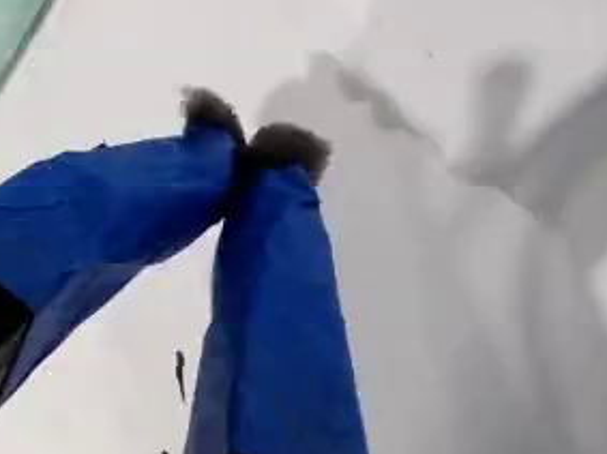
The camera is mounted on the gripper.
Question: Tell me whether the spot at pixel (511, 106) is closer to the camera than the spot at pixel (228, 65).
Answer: Yes.

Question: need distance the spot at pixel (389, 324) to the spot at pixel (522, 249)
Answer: About 27 millimeters, straight-line.

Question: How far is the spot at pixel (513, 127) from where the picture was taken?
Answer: Its depth is about 152 millimeters.

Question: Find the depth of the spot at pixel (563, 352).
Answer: I'd say 155 millimeters.

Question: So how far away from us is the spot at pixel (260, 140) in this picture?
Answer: It's about 176 millimeters away.

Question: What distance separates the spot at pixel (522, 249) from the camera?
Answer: That's 155 millimeters.

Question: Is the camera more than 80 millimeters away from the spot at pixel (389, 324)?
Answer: Yes.

